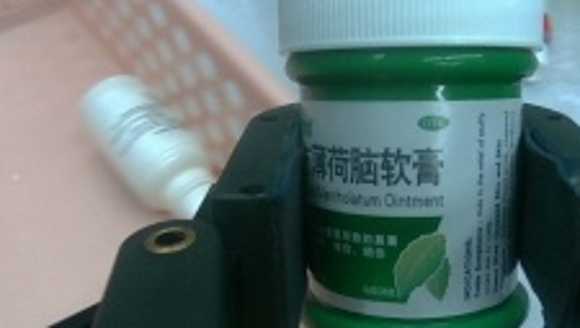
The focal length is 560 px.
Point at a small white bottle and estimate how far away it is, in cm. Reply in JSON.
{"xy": [140, 140], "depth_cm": 20.3}
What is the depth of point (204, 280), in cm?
6.5
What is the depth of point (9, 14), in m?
0.267
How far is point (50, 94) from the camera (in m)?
0.245
